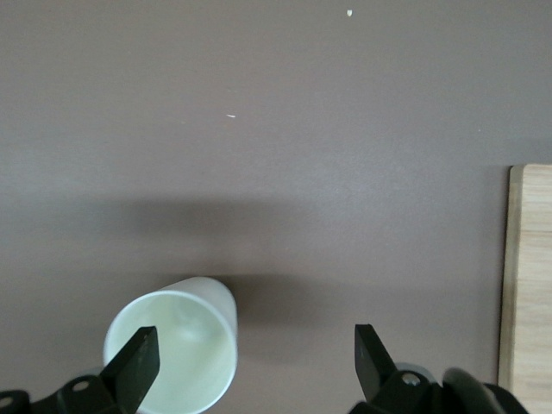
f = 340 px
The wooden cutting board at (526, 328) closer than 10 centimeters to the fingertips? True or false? false
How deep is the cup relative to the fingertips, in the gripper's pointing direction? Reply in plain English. The cup lies ahead of the gripper tips, along the gripper axis, by 10.4 centimeters.
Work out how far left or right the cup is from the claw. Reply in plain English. Lining my fingers up with the cup takes a sideways move of 5.8 centimeters left.
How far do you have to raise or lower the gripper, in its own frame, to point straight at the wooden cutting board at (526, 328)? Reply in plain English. In gripper coordinates, the vertical correction needed to align with the wooden cutting board at (526, 328) is 4.4 centimeters down.
